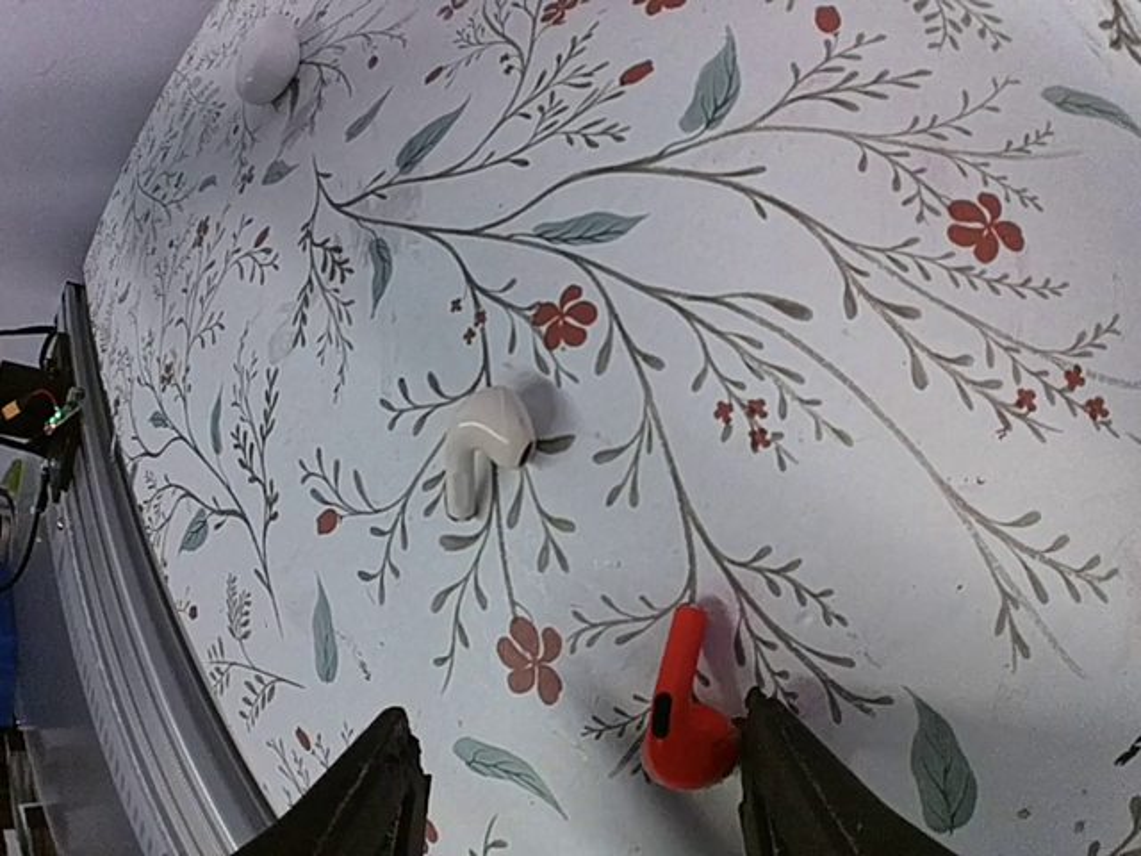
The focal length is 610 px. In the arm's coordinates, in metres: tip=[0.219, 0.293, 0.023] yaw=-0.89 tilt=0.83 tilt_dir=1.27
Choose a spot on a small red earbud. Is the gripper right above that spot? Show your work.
Small red earbud: pixel (690, 739)
Where the gripper would land: (629, 712)
Offset right in the picture ≈ 0.017 m
Offset up in the picture ≈ -0.001 m
Picture right, in the arm's axes = (cos(yaw), sin(yaw)) = (cos(-0.89), sin(-0.89)) = (0.629, -0.777)
Picture up, in the arm's axes = (-sin(yaw), cos(yaw)) = (0.777, 0.629)
Move = offset right · picture right + offset up · picture up = 0.017 · (0.629, -0.777) + (-0.001) · (0.777, 0.629) = (0.010, -0.014) m
Goal = tip + move = (0.219, 0.293) + (0.010, -0.014) = (0.229, 0.279) m
Length of the move = √(0.010² + (-0.014)²) = 0.017 m
Lined up (within 0.02 m)? 0.017 < 0.02, so yes
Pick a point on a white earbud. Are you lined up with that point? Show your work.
White earbud: pixel (492, 427)
Where the gripper would land: (629, 712)
Offset right in the picture ≈ -0.022 m
Offset up in the picture ≈ 0.057 m
Picture right, in the arm's axes = (cos(yaw), sin(yaw)) = (cos(-0.89), sin(-0.89)) = (0.629, -0.777)
Picture up, in the arm's axes = (-sin(yaw), cos(yaw)) = (0.777, 0.629)
Move = offset right · picture right + offset up · picture up = -0.022 · (0.629, -0.777) + 0.057 · (0.777, 0.629) = (0.030, 0.053) m
Goal = tip + move = (0.219, 0.293) + (0.030, 0.053) = (0.249, 0.346) m
Length of the move = √(0.030² + 0.053²) = 0.061 m
Lined up (within 0.02 m)? 0.061 ≥ 0.02, so no
